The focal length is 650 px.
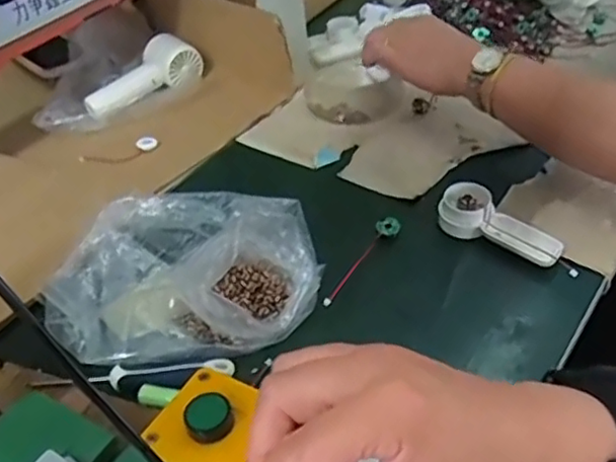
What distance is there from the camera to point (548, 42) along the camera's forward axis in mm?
813

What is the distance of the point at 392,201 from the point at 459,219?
0.073 metres

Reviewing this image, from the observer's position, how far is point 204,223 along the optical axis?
1.848 ft

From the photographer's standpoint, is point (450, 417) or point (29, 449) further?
point (29, 449)

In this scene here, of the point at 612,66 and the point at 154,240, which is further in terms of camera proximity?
the point at 612,66

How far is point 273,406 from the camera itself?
0.830 feet

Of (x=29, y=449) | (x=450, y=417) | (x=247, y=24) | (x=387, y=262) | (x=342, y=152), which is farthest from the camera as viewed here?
(x=247, y=24)

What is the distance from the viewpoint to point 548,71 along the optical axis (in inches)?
20.08

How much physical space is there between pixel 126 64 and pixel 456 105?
0.427 metres

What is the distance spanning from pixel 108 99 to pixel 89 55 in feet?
0.380

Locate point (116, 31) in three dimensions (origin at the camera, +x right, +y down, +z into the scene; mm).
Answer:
(-251, -261, 848)

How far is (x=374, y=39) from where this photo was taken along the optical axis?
665mm

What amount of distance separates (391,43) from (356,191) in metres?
0.156

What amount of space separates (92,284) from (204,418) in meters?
0.197

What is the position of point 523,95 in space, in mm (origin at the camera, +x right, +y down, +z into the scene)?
(180, -113, 542)

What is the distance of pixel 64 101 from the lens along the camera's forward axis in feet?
2.590

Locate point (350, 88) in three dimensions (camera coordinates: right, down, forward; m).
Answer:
(0.050, -0.169, 0.770)

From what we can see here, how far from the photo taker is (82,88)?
0.802 metres

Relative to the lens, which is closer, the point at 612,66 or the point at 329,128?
the point at 329,128

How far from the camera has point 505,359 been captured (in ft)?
1.571

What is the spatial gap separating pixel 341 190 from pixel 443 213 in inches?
4.23

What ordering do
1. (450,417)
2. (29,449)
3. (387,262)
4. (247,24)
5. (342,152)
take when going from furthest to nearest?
(247,24) → (342,152) → (387,262) → (29,449) → (450,417)

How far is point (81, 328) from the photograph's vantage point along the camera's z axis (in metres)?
0.488
